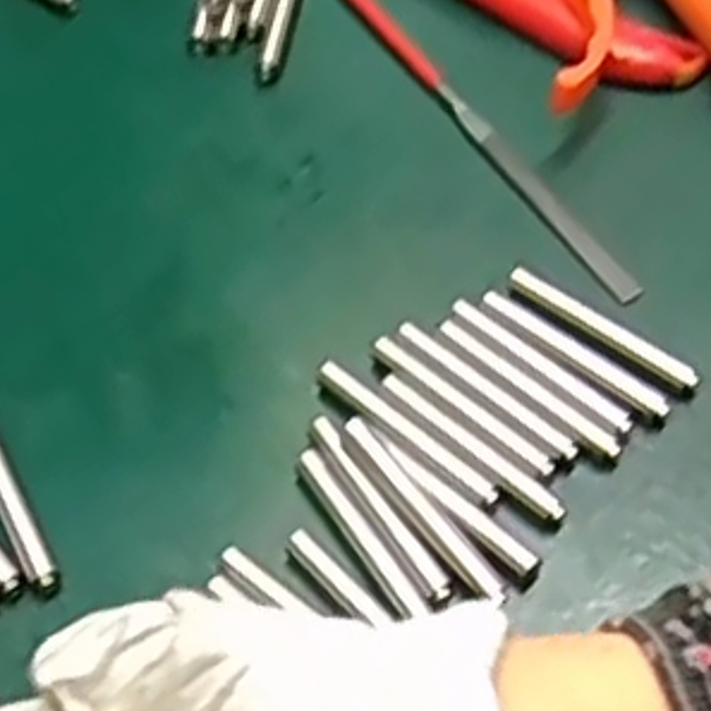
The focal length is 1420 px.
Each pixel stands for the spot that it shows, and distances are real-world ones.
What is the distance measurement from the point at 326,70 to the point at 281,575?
0.602 feet

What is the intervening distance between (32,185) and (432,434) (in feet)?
0.475

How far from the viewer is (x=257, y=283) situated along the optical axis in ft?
1.304

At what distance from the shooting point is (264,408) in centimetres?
37.0

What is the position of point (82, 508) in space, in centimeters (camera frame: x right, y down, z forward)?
(-6.8, 3.8, 35.1)

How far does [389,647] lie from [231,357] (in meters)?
0.147

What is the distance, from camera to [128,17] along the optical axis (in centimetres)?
46.3

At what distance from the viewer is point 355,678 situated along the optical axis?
0.244 metres

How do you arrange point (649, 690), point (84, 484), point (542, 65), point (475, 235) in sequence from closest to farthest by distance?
point (649, 690)
point (84, 484)
point (475, 235)
point (542, 65)

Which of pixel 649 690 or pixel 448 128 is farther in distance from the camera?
pixel 448 128

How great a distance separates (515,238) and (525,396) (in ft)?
0.186

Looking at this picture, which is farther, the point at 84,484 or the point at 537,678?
the point at 84,484

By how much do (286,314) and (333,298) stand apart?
1.4 centimetres

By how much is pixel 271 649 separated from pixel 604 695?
59mm

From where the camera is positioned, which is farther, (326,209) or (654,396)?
(326,209)

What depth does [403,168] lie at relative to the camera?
1.402 feet

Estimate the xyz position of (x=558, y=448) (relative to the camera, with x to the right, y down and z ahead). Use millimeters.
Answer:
(51, 24, 357)

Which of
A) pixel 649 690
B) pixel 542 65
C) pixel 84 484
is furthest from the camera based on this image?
pixel 542 65

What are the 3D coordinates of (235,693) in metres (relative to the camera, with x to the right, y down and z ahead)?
(-0.020, 0.058, 0.241)

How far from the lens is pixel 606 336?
0.378 meters

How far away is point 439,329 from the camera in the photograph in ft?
1.249

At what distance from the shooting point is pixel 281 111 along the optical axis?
44.2 cm

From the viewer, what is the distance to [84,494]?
1.161 ft
